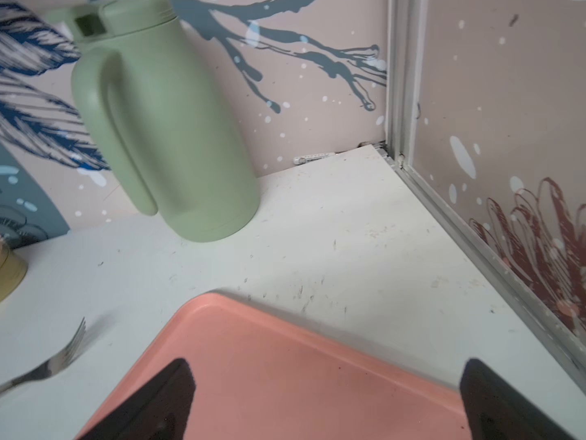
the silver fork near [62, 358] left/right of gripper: Left
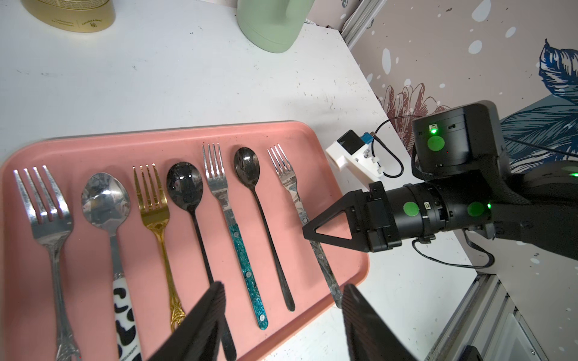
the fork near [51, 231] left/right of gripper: Left
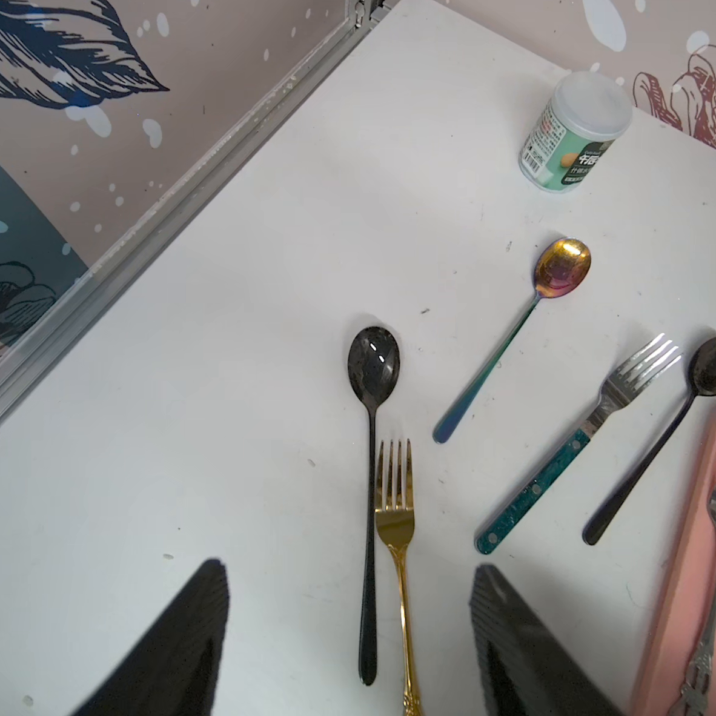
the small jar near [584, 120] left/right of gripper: Right
